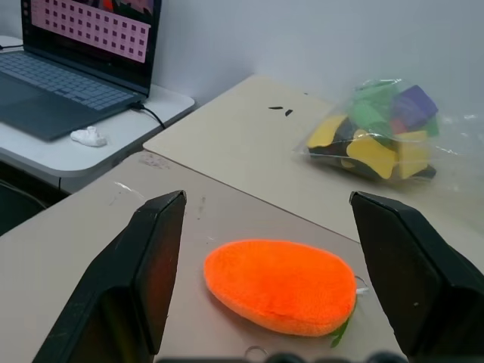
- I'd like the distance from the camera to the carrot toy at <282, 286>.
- 17.5 cm
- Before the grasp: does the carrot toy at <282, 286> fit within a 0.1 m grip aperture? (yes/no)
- yes
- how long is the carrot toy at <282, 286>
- 9.6 cm
